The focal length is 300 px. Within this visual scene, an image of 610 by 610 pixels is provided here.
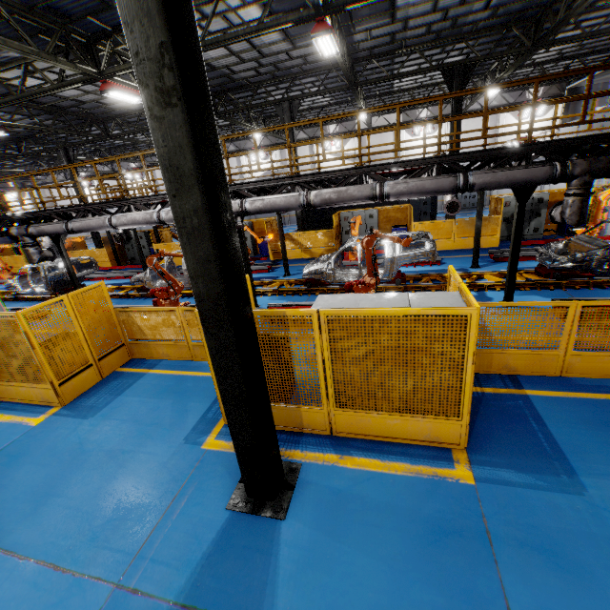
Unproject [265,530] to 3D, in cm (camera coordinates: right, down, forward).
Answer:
(-49, 278, 376)

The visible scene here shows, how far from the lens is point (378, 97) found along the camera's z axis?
2120cm

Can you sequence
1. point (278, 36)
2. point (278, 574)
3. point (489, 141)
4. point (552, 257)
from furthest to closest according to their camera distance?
1. point (489, 141)
2. point (278, 36)
3. point (552, 257)
4. point (278, 574)

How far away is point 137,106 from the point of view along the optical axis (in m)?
17.4

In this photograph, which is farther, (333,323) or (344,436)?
(344,436)

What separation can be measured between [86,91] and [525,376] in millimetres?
20180

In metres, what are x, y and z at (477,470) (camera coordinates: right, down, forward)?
(2.35, 2.26, 4.16)

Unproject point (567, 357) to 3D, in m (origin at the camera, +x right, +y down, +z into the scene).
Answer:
(4.79, 0.96, 5.56)

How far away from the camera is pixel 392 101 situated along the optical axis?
76.9 ft

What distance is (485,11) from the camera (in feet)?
37.5

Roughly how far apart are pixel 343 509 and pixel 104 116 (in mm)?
23927

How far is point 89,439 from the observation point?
5.62 metres

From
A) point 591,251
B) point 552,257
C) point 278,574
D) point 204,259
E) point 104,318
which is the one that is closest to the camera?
point 204,259

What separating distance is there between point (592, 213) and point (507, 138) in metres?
16.1

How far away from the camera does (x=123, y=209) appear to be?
1078 centimetres

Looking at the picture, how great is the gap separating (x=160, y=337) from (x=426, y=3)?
13.8 metres

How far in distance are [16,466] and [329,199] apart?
8.58 metres

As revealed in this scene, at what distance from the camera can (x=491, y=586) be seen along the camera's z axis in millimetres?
3006

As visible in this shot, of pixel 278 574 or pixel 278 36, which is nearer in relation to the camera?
pixel 278 574

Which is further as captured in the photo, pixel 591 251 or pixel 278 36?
pixel 278 36

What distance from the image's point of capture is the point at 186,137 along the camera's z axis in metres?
2.52

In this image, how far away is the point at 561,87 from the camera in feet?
79.3

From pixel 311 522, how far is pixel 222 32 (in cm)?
1421
